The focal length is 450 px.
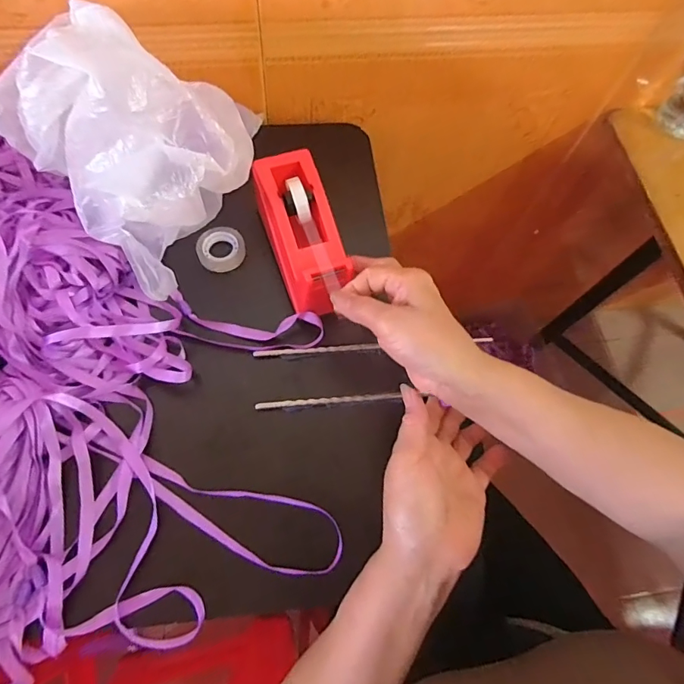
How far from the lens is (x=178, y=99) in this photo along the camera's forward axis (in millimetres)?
304

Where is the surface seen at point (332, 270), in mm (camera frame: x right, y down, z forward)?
(-9, -60, 375)

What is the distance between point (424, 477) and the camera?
1.062 ft

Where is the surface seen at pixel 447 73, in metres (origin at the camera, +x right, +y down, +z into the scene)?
(0.130, -0.334, 0.546)

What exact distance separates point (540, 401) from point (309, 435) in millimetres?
196

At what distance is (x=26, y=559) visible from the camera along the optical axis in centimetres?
32.6

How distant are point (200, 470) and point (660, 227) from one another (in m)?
0.581

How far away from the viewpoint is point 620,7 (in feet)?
1.583

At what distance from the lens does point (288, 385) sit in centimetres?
40.7

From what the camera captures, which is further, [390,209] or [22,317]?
[390,209]

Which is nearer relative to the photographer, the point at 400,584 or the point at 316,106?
the point at 400,584

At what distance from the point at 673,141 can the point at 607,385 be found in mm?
668

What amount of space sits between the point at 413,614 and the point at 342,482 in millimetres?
134

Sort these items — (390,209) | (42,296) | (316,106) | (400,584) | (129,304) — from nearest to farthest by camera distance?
(400,584)
(42,296)
(129,304)
(316,106)
(390,209)

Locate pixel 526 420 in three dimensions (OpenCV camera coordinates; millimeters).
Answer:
(126, 53, 317)

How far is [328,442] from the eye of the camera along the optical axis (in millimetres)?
423

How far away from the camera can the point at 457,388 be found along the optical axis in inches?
12.44

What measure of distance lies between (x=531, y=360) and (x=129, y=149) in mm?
1096

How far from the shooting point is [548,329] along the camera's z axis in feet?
3.714

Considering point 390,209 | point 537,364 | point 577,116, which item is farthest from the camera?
point 537,364

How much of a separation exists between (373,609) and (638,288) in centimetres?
136.9

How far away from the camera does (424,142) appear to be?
2.119 feet

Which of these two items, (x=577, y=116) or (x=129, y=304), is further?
(x=577, y=116)
